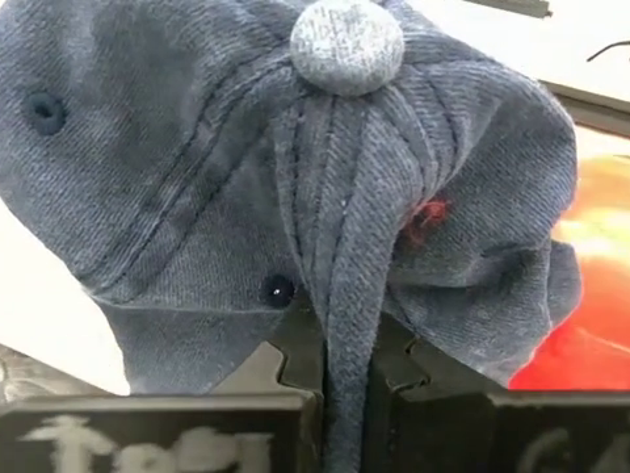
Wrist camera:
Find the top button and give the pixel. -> (347, 42)
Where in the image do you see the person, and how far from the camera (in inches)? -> Person not visible.
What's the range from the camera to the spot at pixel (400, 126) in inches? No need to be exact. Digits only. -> 3
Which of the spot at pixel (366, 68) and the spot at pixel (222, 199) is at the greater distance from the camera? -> spot at pixel (222, 199)
